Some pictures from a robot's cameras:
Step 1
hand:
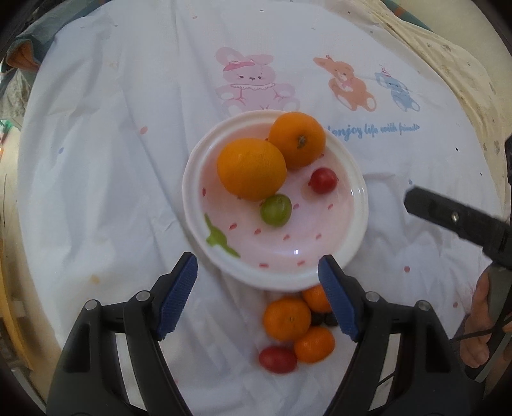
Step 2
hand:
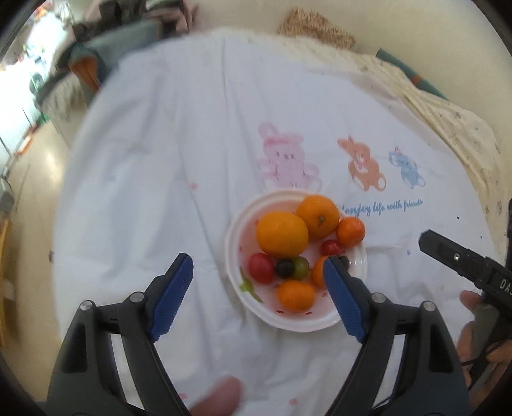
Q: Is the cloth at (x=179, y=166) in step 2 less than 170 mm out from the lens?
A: No
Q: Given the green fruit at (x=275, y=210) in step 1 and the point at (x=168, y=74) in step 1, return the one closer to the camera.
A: The green fruit at (x=275, y=210) in step 1
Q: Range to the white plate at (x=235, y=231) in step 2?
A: About 241 mm
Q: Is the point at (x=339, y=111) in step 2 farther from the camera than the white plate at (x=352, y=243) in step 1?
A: Yes
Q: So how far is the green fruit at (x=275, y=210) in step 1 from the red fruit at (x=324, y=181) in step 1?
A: About 65 mm
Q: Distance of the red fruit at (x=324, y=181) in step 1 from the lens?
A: About 201 mm
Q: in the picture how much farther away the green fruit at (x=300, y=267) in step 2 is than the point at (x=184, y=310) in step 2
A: About 46 mm
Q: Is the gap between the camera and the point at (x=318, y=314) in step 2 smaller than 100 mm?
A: No
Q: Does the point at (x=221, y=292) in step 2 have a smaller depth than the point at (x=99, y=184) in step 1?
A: No
